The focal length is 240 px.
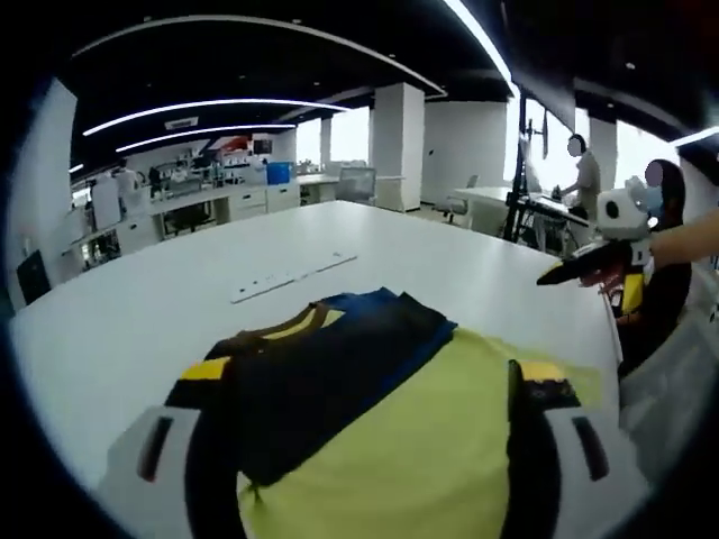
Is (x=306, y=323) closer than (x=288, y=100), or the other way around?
(x=306, y=323)

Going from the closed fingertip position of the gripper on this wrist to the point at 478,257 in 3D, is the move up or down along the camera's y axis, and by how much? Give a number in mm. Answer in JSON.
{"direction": "up", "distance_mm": 66}

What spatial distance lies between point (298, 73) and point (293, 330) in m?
4.681

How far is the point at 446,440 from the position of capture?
160 mm

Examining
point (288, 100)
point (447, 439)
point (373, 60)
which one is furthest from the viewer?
point (288, 100)

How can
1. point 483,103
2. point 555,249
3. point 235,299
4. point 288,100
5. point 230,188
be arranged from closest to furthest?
point 235,299, point 555,249, point 230,188, point 483,103, point 288,100

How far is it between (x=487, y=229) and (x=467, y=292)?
234.7cm

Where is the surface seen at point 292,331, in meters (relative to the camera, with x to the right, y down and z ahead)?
(-0.101, 0.089, 0.290)

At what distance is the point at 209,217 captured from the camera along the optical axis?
2.442 m

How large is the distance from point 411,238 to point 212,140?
22.698 ft

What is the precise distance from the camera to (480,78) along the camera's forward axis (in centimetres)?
297.9

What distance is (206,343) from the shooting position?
25.6cm

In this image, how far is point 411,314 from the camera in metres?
0.323

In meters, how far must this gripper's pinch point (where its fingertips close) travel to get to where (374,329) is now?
0.174

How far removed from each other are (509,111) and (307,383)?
5.401 metres

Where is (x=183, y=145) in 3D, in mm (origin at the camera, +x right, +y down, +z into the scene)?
(-4986, -3167, 4243)

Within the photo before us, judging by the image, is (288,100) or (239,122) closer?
(288,100)

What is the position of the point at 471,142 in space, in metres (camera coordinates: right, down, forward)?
(2.115, -2.551, 4.167)

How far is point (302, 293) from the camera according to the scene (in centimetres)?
39.0

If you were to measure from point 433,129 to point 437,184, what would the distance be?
1.299 m

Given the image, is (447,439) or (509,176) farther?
(509,176)

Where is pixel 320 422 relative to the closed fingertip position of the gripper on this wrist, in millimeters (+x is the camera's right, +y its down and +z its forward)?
(-42, 93, 51)

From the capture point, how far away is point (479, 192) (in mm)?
2218

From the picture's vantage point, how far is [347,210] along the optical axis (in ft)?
3.243

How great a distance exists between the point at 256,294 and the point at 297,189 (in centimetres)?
225.7

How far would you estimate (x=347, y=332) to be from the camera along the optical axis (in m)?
0.287

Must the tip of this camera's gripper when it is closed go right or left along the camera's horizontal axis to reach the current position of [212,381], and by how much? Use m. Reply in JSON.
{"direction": "left", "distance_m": 0.063}
